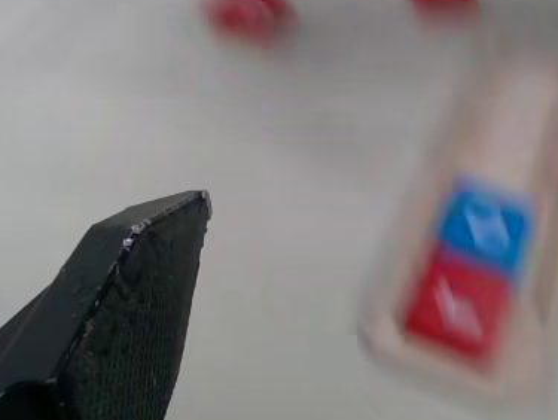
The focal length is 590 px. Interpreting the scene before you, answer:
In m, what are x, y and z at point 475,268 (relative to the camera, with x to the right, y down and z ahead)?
(0.068, 0.021, 0.199)

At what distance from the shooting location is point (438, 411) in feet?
0.589

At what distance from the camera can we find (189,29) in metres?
0.273

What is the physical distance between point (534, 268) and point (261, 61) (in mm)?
148

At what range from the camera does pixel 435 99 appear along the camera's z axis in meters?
0.253

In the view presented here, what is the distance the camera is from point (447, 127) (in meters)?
0.243

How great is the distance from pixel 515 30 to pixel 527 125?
0.214ft

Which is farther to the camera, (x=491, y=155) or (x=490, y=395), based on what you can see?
(x=491, y=155)

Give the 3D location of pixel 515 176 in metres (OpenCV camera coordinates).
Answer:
(0.094, -0.013, 0.225)

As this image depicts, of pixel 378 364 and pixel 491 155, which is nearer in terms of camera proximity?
pixel 378 364

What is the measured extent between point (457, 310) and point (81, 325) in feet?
0.491

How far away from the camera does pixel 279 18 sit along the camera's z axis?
28.1cm

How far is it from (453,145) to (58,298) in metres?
0.196

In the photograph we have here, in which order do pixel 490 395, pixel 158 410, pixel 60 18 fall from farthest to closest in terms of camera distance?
1. pixel 60 18
2. pixel 490 395
3. pixel 158 410

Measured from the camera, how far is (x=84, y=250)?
0.248 ft

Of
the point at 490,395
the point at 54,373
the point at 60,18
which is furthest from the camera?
the point at 60,18

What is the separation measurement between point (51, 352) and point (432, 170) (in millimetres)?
190

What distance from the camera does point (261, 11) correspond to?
281 millimetres

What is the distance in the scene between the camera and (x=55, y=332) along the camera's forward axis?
65 millimetres

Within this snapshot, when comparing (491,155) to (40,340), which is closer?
(40,340)

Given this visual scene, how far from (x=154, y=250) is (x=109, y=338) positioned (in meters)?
0.015

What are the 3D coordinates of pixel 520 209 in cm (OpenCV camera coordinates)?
(9.0, 0.0, 21.2)

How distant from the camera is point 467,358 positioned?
18.4 centimetres
